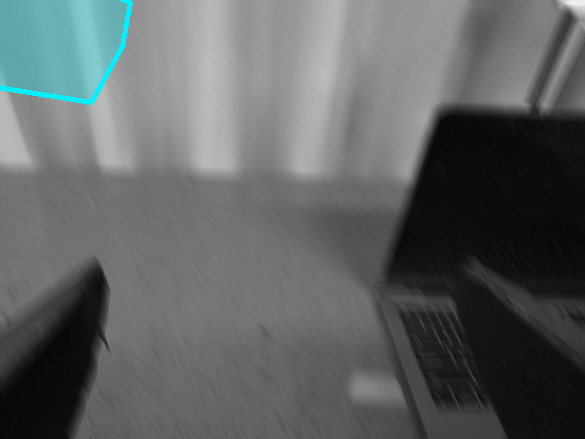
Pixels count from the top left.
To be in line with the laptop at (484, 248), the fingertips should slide 22 centimetres right.
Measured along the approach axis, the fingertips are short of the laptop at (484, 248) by 23 centimetres.
